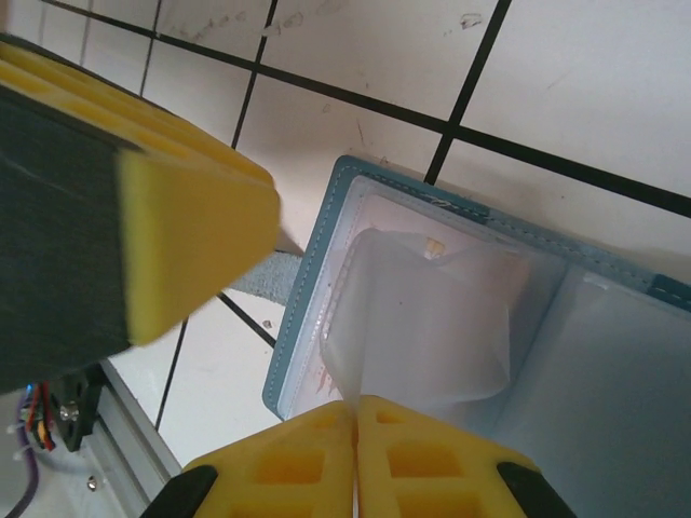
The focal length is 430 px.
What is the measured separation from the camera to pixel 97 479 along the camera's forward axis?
286mm

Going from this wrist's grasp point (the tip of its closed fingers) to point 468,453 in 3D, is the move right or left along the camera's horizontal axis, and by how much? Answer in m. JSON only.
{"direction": "right", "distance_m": 0.017}

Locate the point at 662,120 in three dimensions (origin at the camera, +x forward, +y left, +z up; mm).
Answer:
(94, -71, 32)

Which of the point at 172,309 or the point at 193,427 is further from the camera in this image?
the point at 193,427

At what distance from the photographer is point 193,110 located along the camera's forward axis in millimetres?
212

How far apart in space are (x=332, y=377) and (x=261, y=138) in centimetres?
10.2

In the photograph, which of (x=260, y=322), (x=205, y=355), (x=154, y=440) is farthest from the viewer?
(x=154, y=440)

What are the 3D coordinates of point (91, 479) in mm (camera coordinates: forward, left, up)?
(292, 176, -150)

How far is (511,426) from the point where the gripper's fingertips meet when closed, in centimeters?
4.7

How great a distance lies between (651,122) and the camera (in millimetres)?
95

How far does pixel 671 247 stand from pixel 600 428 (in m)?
0.045

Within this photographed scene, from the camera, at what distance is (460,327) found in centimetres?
11.9

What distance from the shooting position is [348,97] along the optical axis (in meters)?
0.150

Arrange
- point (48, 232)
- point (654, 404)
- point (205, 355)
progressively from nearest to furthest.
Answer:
point (48, 232), point (654, 404), point (205, 355)

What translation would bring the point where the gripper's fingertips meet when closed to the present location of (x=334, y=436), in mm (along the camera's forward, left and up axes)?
(-21, 4, 5)

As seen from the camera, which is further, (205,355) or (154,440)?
(154,440)

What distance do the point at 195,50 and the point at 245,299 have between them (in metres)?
0.128

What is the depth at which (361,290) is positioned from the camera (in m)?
0.140

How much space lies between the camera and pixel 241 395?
18.9cm

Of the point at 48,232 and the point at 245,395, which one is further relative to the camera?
the point at 245,395

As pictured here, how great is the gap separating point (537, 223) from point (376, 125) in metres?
0.062

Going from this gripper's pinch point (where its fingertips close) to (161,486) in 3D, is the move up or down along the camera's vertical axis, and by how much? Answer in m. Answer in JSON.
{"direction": "down", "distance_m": 0.088}

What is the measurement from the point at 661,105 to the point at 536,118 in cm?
2.7

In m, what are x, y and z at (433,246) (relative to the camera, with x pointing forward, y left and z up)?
(0.126, -0.026, 0.005)

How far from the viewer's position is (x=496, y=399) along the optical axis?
114 mm

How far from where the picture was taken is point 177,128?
9.8 centimetres
